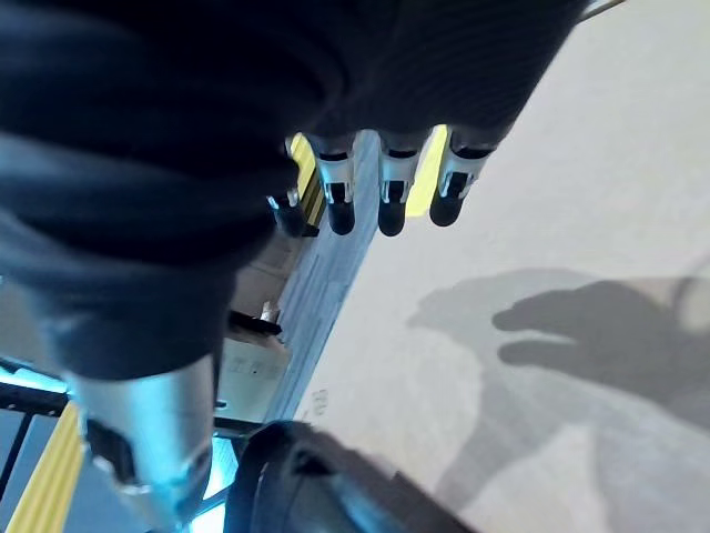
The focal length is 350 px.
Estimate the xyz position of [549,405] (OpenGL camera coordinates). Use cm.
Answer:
(9.9, -5.6, -16.4)

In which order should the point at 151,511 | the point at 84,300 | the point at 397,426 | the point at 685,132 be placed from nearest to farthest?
1. the point at 84,300
2. the point at 151,511
3. the point at 685,132
4. the point at 397,426

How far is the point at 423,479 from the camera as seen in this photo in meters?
0.209

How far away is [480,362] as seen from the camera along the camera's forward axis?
200 mm

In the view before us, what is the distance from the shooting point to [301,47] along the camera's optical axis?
0.053 metres

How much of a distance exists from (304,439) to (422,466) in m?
0.090

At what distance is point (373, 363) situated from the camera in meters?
0.278

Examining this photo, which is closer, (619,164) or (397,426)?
(619,164)

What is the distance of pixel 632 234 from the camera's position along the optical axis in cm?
15.6

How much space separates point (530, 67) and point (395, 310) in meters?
0.214

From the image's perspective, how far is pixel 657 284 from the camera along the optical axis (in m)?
0.143

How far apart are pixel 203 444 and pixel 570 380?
0.156 m

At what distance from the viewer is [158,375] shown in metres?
0.078

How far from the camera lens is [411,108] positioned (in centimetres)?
7.8

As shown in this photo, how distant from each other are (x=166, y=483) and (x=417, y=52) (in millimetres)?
119

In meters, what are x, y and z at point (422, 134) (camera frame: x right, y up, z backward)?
(0.022, 0.039, -0.092)

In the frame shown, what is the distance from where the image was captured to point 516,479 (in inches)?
6.59

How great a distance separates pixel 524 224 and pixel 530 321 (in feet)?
0.190

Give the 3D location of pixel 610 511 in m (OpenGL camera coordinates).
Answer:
(0.106, -0.088, -0.135)

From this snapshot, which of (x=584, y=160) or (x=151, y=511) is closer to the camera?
(x=151, y=511)

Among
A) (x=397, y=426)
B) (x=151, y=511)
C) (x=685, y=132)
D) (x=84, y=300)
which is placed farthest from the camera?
(x=397, y=426)

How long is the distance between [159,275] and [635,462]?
0.176m

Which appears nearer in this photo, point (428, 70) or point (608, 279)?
point (428, 70)
